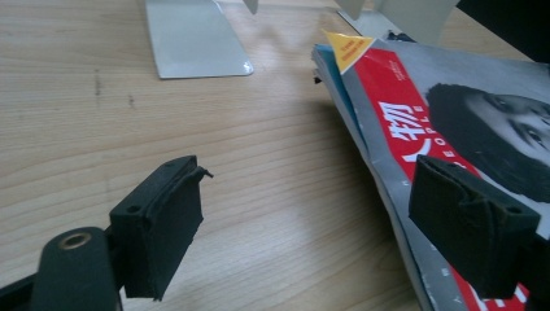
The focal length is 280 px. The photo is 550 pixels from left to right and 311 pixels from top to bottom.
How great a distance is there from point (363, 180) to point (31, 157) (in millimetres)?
215

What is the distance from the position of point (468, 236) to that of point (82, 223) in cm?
16.7

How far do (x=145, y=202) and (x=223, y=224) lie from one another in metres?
0.103

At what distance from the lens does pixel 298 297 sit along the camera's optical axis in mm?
151

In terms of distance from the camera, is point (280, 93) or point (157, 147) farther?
point (280, 93)

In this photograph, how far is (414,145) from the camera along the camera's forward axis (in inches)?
6.62

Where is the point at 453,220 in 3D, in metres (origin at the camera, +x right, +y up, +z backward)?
(0.049, -0.018, -0.076)

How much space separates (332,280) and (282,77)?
0.184 m

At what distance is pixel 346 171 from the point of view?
216 millimetres

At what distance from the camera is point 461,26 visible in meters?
0.509

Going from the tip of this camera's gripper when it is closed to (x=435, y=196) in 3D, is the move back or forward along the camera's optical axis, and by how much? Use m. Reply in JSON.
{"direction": "back", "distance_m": 0.029}

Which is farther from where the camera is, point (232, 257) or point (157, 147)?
point (157, 147)

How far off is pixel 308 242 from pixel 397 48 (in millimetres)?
171

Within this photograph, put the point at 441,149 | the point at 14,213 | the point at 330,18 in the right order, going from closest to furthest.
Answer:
the point at 14,213 < the point at 441,149 < the point at 330,18

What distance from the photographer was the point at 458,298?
0.117 m

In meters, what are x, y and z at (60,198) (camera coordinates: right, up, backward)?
(-0.115, -0.024, -0.149)

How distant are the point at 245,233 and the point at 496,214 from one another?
12.7 cm

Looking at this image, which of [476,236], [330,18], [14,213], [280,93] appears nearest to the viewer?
[476,236]

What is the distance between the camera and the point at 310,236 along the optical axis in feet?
0.574

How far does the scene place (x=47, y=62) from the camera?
0.206m

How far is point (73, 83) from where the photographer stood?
0.200m

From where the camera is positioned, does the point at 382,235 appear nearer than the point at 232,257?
No

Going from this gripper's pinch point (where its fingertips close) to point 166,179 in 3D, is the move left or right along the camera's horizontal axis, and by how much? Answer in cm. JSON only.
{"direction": "left", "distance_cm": 4.0}

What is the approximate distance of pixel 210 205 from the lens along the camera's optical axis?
0.558 feet

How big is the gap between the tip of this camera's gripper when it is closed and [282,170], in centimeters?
8.8

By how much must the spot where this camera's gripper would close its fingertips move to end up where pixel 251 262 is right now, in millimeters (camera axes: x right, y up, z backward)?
(-24, -53, -44)

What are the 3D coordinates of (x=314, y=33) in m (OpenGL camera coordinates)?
(0.049, 0.149, -0.343)
